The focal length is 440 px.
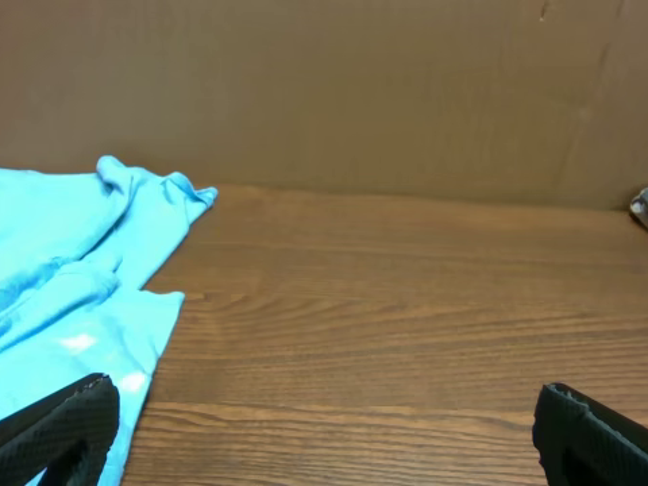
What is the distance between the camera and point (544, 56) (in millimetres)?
550

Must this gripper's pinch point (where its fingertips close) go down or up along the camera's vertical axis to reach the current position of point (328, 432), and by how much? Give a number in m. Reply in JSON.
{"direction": "down", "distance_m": 0.089}

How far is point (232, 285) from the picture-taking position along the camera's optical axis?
0.411 m

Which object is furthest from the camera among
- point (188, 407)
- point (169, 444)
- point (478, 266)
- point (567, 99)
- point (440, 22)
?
point (567, 99)

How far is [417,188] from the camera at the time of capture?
63.5 cm

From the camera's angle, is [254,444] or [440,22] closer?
[254,444]

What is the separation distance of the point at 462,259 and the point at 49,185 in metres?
0.497

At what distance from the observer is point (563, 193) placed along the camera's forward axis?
65.3 centimetres

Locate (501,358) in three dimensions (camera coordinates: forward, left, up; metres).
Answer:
(0.354, -0.145, -0.094)

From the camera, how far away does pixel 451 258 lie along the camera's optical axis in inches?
19.15

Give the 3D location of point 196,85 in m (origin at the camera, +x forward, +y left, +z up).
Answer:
(0.549, 0.159, 0.197)

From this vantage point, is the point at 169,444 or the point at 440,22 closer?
the point at 169,444

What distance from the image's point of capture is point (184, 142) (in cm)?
58.5

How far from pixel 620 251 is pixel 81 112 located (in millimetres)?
702

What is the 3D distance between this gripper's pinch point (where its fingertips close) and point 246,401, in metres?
0.223

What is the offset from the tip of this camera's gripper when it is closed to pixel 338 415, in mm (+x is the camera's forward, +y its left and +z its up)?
(199, -9, -82)

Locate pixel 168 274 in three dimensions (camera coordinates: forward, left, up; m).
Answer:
(0.418, 0.148, -0.030)

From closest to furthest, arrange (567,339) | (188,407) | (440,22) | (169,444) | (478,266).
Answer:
(169,444) < (188,407) < (567,339) < (478,266) < (440,22)

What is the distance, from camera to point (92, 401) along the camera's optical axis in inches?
3.40

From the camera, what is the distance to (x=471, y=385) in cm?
32.7

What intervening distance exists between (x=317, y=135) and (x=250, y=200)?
125mm

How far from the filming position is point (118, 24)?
20.07 inches

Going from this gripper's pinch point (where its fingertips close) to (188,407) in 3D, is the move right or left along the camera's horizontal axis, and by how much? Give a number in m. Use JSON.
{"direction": "left", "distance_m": 0.090}

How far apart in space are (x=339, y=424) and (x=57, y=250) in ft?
0.982

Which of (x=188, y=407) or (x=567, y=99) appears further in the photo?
(x=567, y=99)

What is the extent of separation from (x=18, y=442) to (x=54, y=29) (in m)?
0.588

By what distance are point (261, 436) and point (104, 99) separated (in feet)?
1.556
